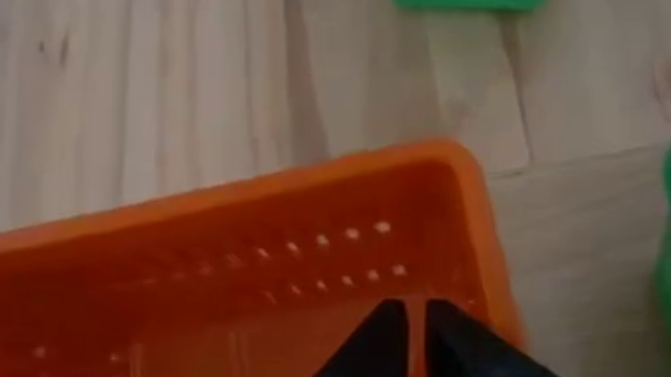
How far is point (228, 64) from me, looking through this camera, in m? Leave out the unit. 0.390
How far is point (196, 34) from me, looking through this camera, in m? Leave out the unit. 0.405
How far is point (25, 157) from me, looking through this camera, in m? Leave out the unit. 0.399
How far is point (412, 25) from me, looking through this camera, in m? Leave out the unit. 0.369
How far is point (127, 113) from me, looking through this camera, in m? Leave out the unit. 0.393
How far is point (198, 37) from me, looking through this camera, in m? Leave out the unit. 0.403
